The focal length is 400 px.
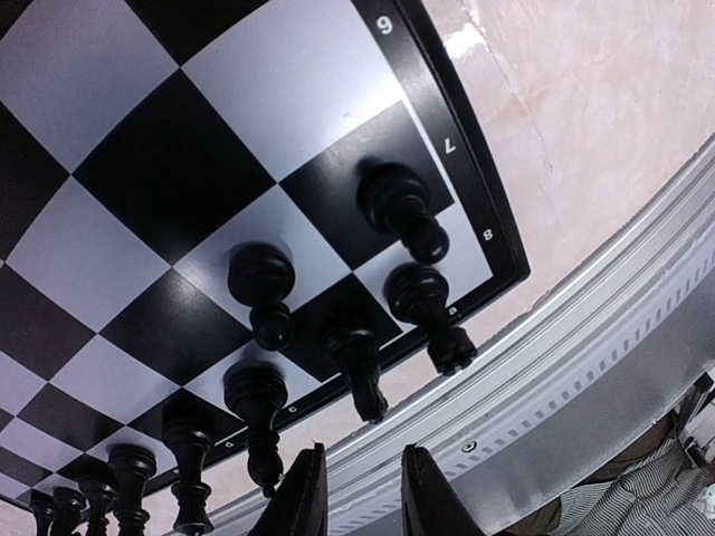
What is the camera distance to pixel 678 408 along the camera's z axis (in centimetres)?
57.7

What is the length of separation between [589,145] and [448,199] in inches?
2.71

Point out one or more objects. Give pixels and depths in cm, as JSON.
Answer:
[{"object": "black knight", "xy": [355, 363], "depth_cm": 10.1}, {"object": "rook", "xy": [431, 313], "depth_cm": 9.9}, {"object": "metal rail", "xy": [581, 369], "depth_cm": 21.8}]

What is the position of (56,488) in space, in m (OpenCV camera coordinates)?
(-0.143, 0.104, 0.127)

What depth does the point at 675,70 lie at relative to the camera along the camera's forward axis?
4.28 inches

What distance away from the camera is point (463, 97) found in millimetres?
81

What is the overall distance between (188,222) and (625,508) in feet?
3.216

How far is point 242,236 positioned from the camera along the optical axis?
0.086 metres

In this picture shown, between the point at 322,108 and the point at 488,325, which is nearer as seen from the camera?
the point at 322,108

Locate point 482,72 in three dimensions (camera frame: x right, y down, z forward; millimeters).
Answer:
(33, -53, 94)

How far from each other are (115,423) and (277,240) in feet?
0.297

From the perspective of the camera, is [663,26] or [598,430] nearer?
[663,26]

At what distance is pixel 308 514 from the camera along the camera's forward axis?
6.8cm

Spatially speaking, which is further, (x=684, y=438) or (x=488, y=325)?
(x=684, y=438)

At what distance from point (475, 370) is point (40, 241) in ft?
0.579

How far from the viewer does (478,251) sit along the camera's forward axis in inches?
4.33

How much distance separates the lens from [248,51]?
63 mm

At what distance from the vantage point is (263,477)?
0.091 m
